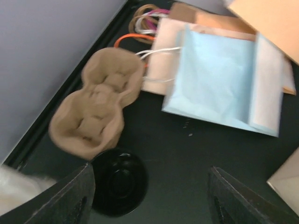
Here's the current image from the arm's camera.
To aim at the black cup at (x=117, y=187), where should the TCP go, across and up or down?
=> left by 6.3 centimeters; down by 19.0 centimeters
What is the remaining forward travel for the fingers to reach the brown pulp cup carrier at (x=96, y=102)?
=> approx. 22.3 centimeters
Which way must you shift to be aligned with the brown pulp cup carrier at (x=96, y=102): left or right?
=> left
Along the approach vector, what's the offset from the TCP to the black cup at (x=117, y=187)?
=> approx. 16.7 centimeters
